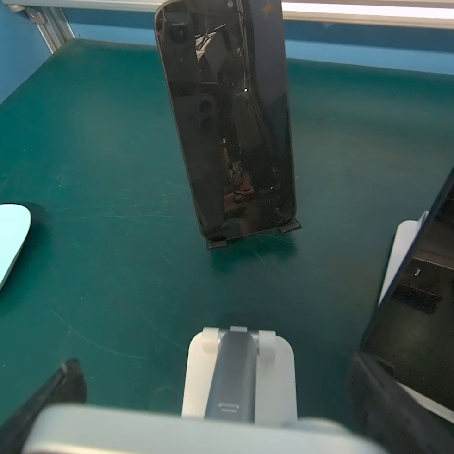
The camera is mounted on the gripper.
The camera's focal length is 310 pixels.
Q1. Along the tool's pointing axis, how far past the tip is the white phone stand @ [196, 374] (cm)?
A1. around 5.8cm

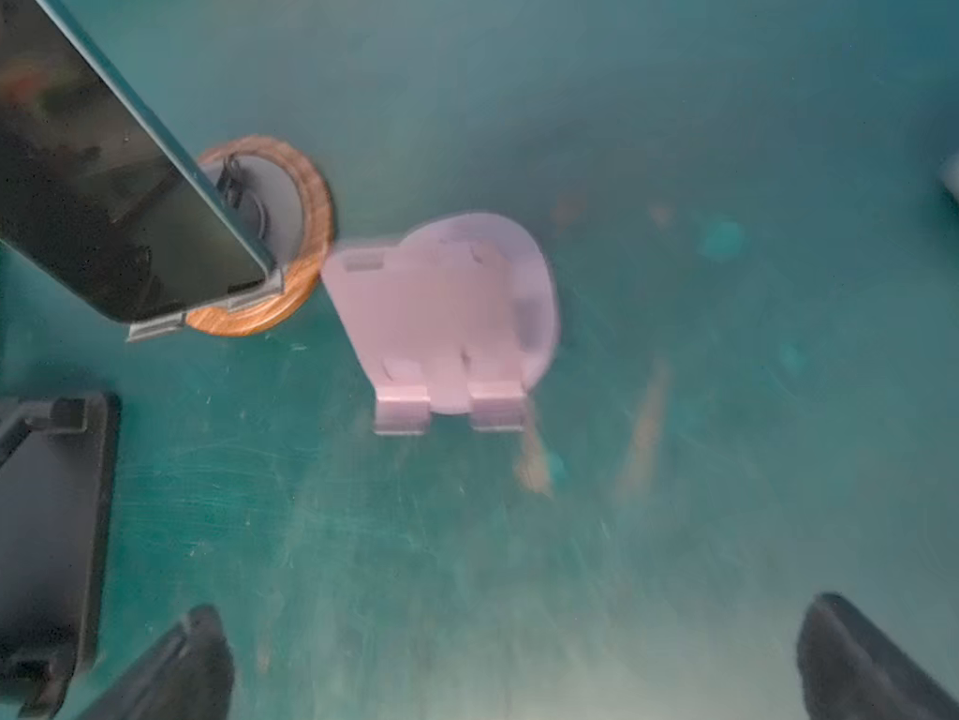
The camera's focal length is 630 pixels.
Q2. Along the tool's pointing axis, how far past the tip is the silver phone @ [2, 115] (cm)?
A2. around 11.9cm

